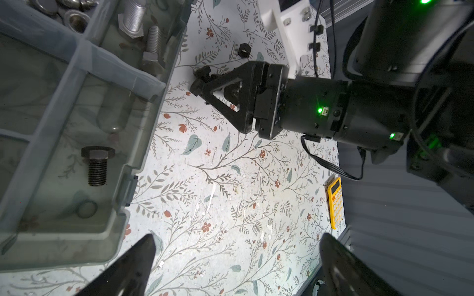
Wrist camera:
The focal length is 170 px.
Question: Say left or right: where is the screw seen at x=97, y=154 relative to the gripper in the picture?
Answer: left

Question: Down or up: in the picture, where is the grey-green organizer box seen at x=40, y=229 compared with the screw seen at x=97, y=154?
Answer: down

Question: Which way must the grey-green organizer box seen at x=40, y=229 move, left or right in the image, to line up with the gripper?
Answer: right

Question: In which vertical direction within the image would the gripper move toward the black nut seen at x=244, y=49?
Answer: up

